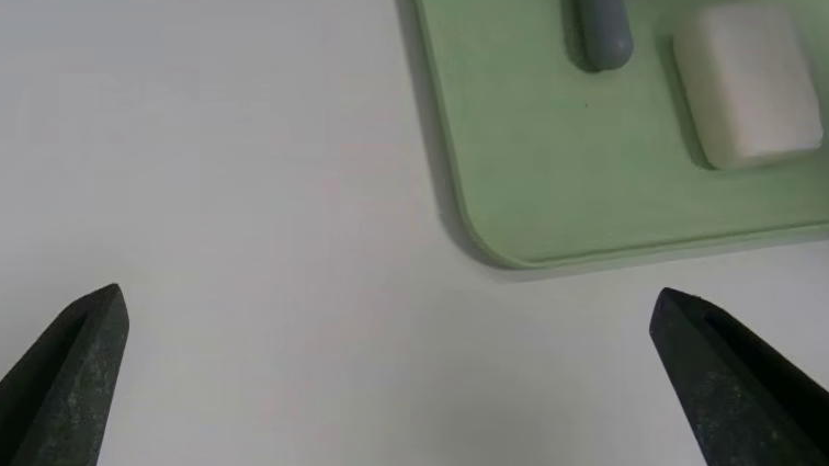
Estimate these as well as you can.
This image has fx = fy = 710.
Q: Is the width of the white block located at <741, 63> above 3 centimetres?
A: Yes.
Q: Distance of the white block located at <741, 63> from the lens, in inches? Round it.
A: 14
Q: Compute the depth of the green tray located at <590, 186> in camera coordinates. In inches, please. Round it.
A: 14
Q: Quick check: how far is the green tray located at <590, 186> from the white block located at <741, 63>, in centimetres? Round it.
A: 10
